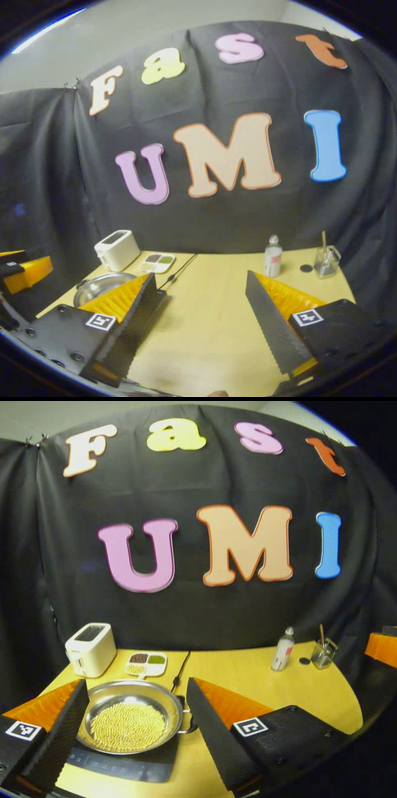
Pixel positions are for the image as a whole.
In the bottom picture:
Prompt: Please tell me the depth of the small bottle near (282, 649) as seen from the camera.
Response: Looks like 23.9 inches.

Prompt: Which of the steel pot near (127, 725) or the surface at (187, 500) is the shorter distance from the camera?
Response: It looks like the steel pot near (127, 725) is nearer.

Prompt: Can you estimate how far the white toaster near (91, 649) is from the small bottle near (282, 649)?
Response: Roughly 25.0 inches.

Prompt: Let me know the depth of the white toaster near (91, 649).
Response: 21.2 inches or so.

Prompt: does the surface at (242, 625) sit further than 70 inches away from the lens
Response: No.

Prompt: What distance separates the surface at (96, 522) from the camera?
Response: It's roughly 23.6 inches from the lens.

